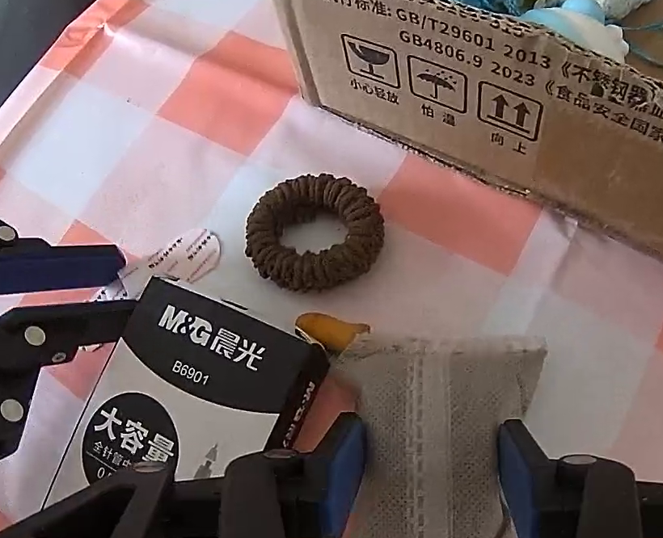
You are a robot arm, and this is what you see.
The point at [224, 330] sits 184 millimetres from the camera.
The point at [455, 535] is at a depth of 116 millimetres.
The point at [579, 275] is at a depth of 195 millimetres.
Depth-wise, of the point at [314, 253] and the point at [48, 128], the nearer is the point at [314, 253].
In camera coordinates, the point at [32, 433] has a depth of 205 millimetres.
